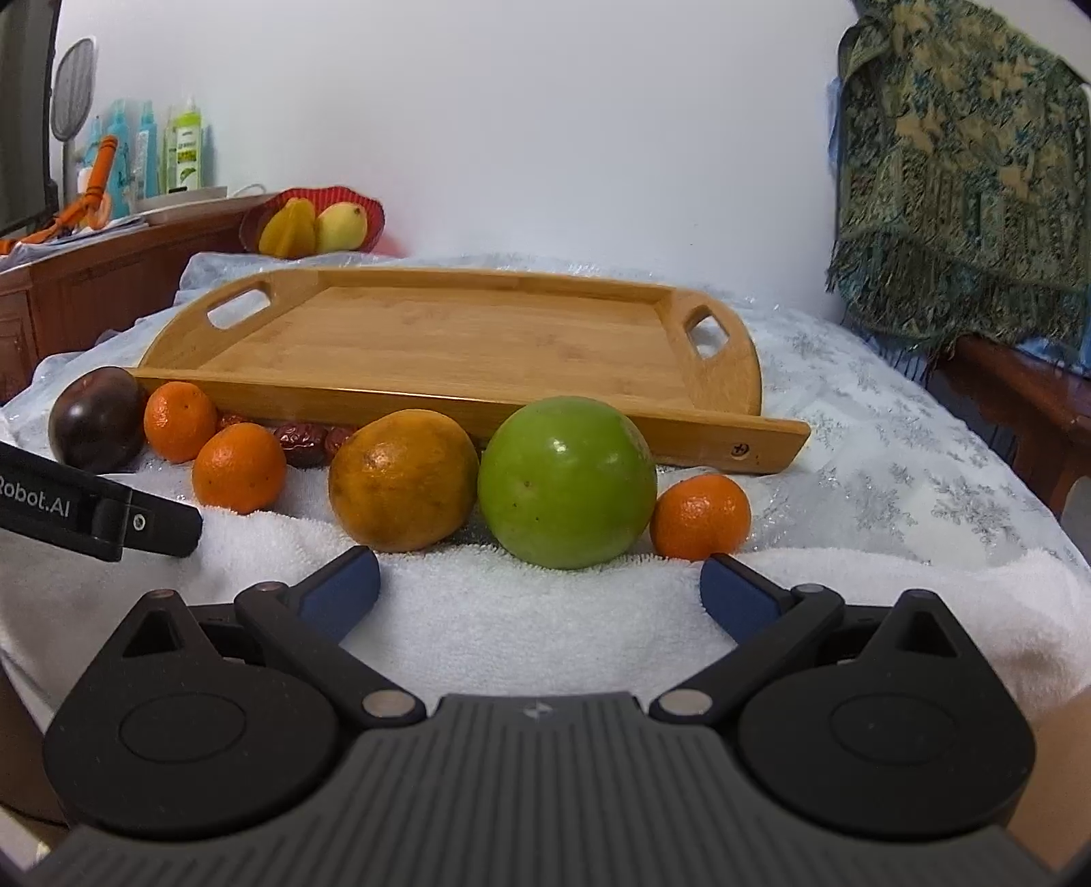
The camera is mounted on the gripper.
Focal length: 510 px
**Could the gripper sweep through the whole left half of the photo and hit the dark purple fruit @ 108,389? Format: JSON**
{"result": "yes"}

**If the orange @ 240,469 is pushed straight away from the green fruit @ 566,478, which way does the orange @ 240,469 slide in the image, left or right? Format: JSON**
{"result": "left"}

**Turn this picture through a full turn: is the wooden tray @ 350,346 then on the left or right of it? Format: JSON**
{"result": "left"}

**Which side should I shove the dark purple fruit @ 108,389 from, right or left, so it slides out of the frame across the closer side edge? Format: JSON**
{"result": "right"}

